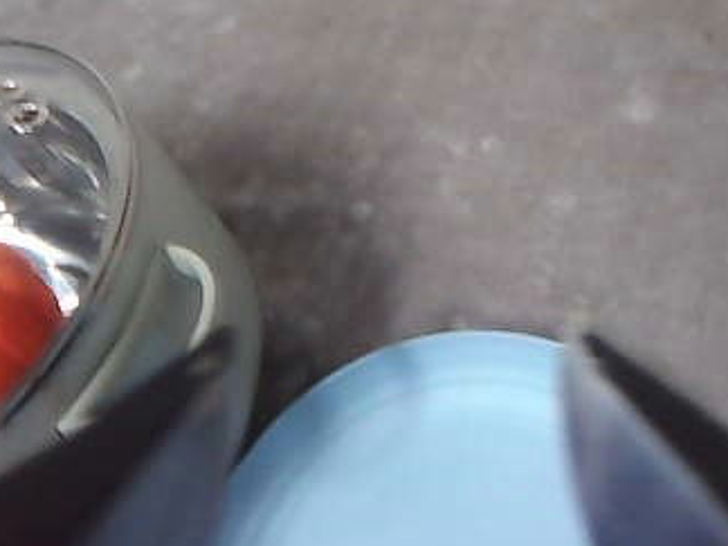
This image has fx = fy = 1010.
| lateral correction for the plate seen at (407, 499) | 3 mm right. |
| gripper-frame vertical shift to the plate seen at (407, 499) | 197 mm down. |
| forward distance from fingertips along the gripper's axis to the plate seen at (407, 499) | 207 mm. |
